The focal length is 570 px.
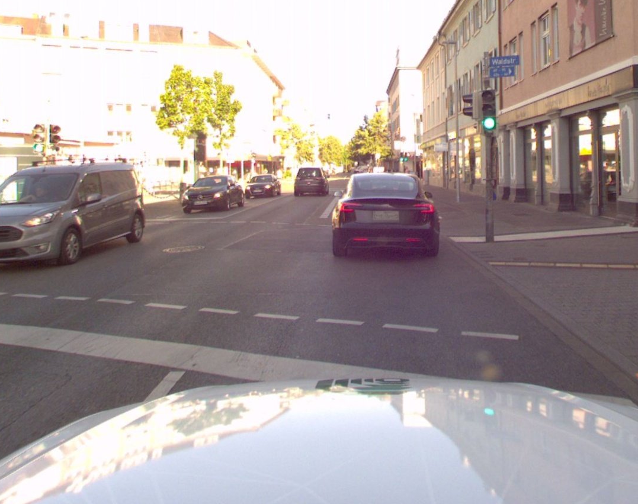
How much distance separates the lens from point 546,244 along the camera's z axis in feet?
36.0

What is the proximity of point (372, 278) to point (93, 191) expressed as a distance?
20.0ft

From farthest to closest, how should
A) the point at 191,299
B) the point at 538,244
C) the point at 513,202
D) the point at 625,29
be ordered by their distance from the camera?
1. the point at 513,202
2. the point at 625,29
3. the point at 538,244
4. the point at 191,299

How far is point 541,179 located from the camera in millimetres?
20634

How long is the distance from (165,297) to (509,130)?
805 inches

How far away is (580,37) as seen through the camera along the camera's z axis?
15.4m

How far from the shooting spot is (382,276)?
829cm

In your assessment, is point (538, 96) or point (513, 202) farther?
point (513, 202)

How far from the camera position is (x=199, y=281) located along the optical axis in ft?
27.1

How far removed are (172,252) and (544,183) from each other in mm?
14614

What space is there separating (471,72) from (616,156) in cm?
1736

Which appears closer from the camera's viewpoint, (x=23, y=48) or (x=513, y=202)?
(x=513, y=202)

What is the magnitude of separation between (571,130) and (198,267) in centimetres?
1347

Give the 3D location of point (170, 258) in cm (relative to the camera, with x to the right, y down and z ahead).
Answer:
(-263, 6, 1060)

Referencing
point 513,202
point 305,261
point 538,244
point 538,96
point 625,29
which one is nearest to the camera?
point 305,261

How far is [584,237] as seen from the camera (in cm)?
1167

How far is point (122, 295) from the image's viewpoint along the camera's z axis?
7.59 metres

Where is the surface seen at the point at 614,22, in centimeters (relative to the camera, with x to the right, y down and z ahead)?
(745, -567, 1332)

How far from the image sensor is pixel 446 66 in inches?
1526

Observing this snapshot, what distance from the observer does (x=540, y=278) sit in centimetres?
772

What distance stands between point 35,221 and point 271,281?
14.7 feet

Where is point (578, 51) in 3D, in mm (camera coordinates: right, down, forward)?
(7555, -5709, 15590)

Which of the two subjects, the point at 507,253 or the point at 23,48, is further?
the point at 23,48
